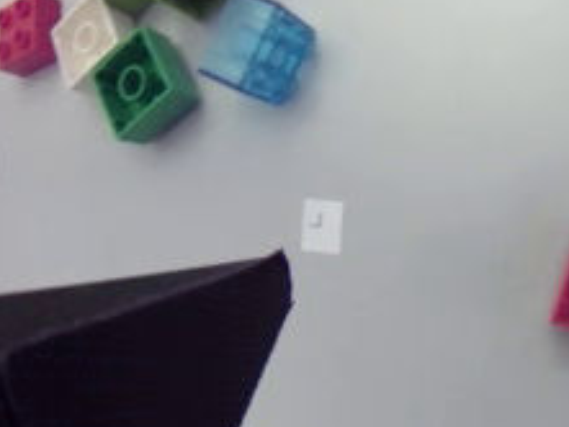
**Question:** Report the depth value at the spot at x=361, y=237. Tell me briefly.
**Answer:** Close to 0.199 m.

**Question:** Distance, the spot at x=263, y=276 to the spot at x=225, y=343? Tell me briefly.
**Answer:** About 0.018 m apart.

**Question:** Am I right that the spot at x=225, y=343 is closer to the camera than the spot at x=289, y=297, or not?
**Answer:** yes

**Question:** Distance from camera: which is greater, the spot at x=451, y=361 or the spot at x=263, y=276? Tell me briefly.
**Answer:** Looks like the spot at x=451, y=361.

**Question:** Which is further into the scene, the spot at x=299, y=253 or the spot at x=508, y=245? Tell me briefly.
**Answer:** The spot at x=299, y=253 is the more distant one.

